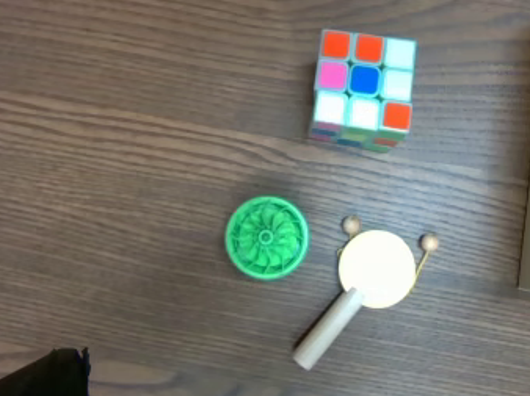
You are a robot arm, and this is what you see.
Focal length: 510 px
Query: Which side of centre would the colourful cube at (363, 110) appear on in a copy of this photo wrongly mirrored left-to-right once, right or left?
Result: left
Query: Is the x-value of the colourful cube at (363, 110) larger than that of the green round toy in the image?
Result: yes
